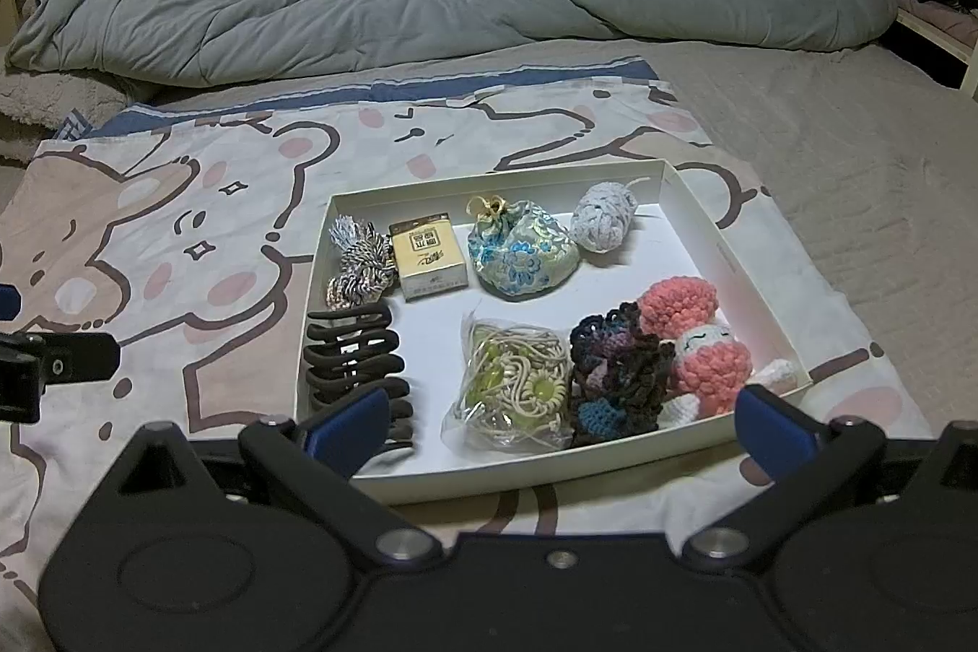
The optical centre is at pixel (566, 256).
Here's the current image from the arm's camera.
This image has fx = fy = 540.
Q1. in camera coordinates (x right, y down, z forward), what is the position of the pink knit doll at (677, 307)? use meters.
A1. (0.076, 0.036, 0.370)

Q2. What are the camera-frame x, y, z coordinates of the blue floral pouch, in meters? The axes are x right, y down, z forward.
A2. (-0.037, -0.003, 0.418)

